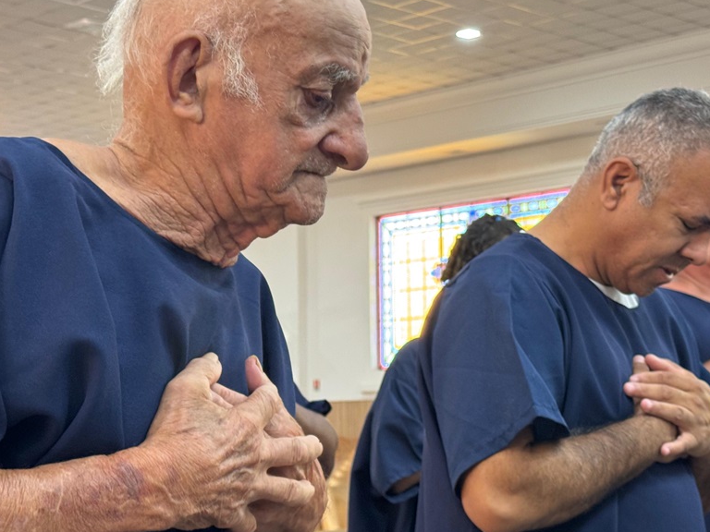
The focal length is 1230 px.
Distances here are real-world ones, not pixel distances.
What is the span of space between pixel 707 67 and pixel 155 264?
334 inches

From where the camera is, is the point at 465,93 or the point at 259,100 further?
the point at 465,93

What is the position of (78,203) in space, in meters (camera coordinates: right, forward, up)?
(-0.29, 1.29, 0.07)

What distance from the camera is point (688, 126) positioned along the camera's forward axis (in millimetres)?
2390

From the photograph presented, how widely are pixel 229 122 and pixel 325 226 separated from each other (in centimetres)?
1112

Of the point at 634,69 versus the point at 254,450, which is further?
the point at 634,69

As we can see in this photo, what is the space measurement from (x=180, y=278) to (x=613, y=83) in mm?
8737

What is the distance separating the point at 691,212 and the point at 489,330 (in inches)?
20.1

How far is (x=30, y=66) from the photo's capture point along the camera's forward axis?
9.61 m

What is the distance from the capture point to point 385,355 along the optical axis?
12.0 m

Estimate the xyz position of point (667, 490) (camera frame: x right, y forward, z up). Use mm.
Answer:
(556, 2218, -402)

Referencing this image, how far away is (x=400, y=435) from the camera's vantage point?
3.61 m

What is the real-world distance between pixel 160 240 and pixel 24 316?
218mm

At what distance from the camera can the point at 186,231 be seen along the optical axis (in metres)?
1.40

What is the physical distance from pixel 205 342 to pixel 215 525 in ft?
0.70

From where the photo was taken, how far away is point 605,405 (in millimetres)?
2214

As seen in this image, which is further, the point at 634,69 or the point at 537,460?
the point at 634,69

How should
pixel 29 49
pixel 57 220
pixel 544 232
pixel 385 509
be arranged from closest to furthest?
pixel 57 220 < pixel 544 232 < pixel 385 509 < pixel 29 49

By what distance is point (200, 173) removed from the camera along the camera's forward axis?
4.55 feet

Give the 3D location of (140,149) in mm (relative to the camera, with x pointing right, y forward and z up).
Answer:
(-247, 1414, 135)

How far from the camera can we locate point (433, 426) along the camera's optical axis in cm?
230

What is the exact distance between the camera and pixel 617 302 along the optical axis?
238 centimetres

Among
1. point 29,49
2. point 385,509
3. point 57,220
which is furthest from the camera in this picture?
point 29,49
